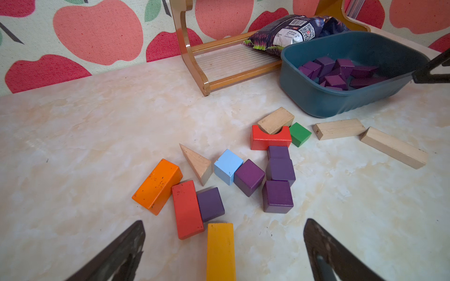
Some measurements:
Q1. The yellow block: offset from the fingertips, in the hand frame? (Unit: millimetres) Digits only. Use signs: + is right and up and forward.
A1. (-2, -89, 36)

